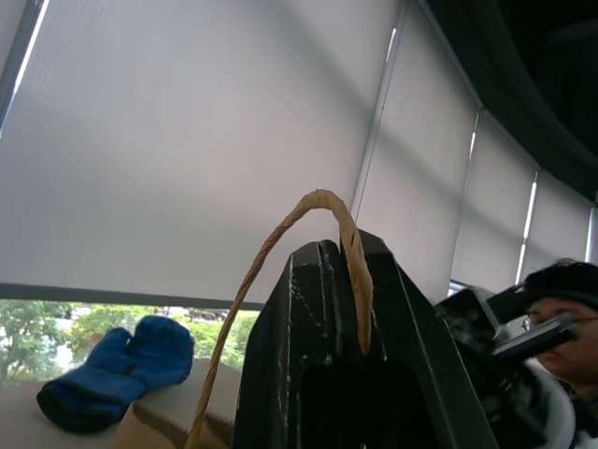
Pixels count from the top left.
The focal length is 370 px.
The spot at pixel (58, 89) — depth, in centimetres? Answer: 60.2 centimetres
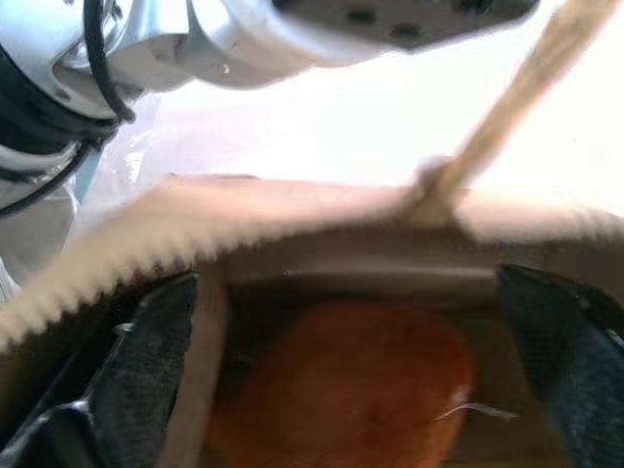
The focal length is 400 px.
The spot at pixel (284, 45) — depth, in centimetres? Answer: 9.9 centimetres
